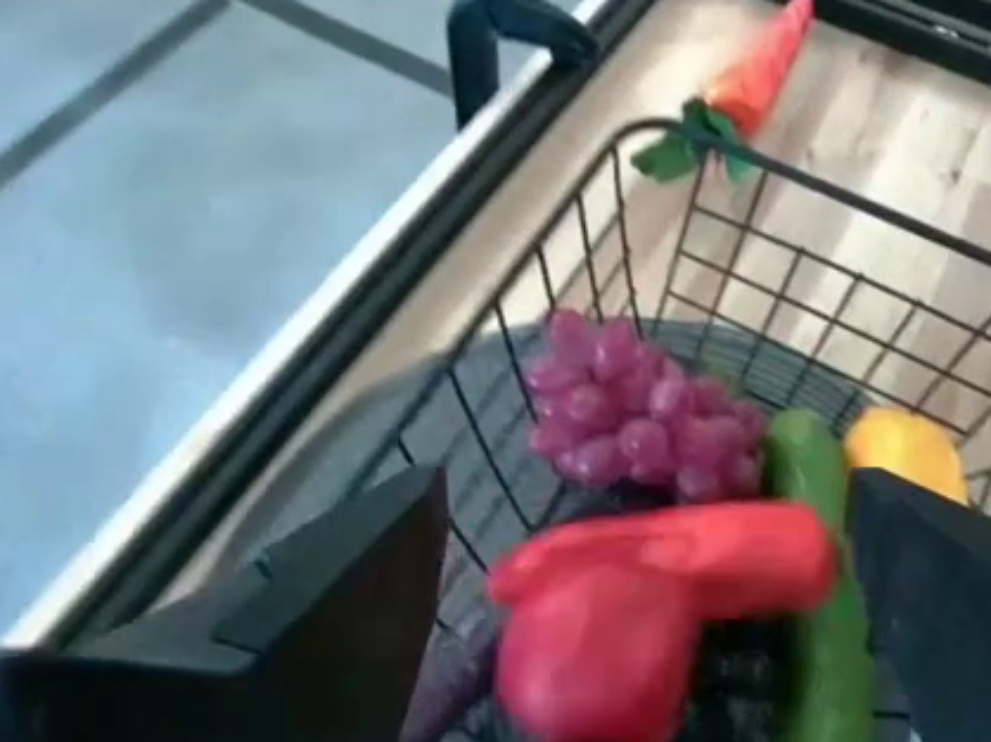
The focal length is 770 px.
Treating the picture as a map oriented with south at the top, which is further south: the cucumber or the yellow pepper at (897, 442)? the yellow pepper
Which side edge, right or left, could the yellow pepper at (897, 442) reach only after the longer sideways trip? left
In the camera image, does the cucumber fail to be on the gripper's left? yes
